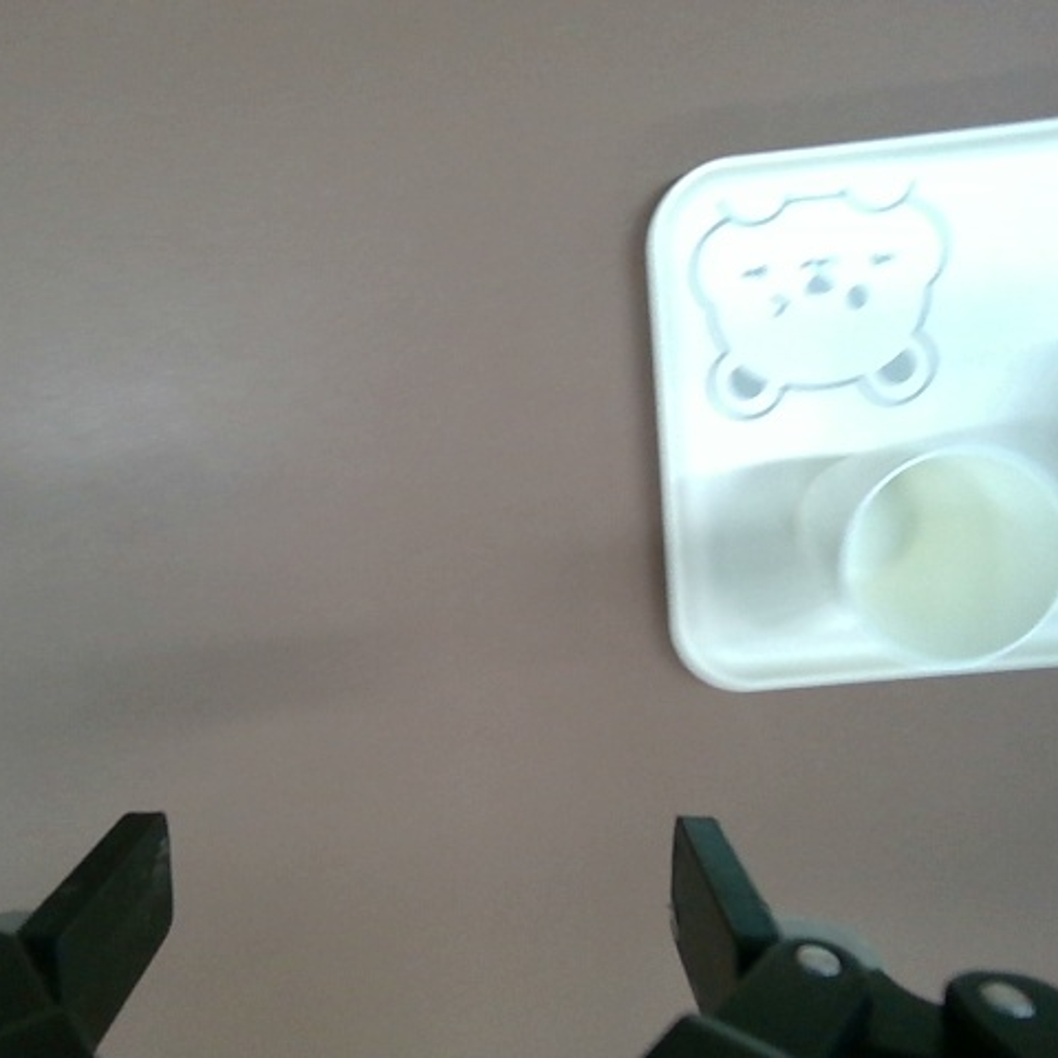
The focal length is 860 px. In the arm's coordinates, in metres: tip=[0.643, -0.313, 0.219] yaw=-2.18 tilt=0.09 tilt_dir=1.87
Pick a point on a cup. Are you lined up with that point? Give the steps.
Cup: at (940, 541)
Where the gripper would land: (478, 598)
Gap right in the image: about 0.200 m
Gap up in the image: about 0.025 m
Image right, in the arm's axes = (cos(yaw), sin(yaw)) = (cos(-2.18), sin(-2.18)) = (-0.572, -0.820)
Image up, in the arm's axes = (-sin(yaw), cos(yaw)) = (0.820, -0.572)
Move = gap right * image right + gap up * image up = 0.200 * (-0.572, -0.820) + 0.025 * (0.820, -0.572) = (-0.094, -0.178) m
Target = tip + move = (0.643, -0.313) + (-0.094, -0.178) = (0.549, -0.491) m
Length of the move = sqrt((-0.094)^2 + (-0.178)^2) = 0.201 m
Lined up (within 0.02 m)? 0.201 >= 0.02, so no
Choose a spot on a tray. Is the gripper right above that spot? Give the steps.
Tray: at (955, 287)
Where the gripper would land: (478, 598)
Gap right in the image: about 0.198 m
Gap up in the image: about 0.131 m
Image right, in the arm's axes = (cos(yaw), sin(yaw)) = (cos(-2.18), sin(-2.18)) = (-0.572, -0.820)
Image up, in the arm's axes = (-sin(yaw), cos(yaw)) = (0.820, -0.572)
Move = gap right * image right + gap up * image up = 0.198 * (-0.572, -0.820) + 0.131 * (0.820, -0.572) = (-0.006, -0.237) m
Target = tip + move = (0.643, -0.313) + (-0.006, -0.237) = (0.637, -0.550) m
Length of the move = sqrt((-0.006)^2 + (-0.237)^2) = 0.237 m
Lined up (within 0.02 m)? 0.237 >= 0.02, so no
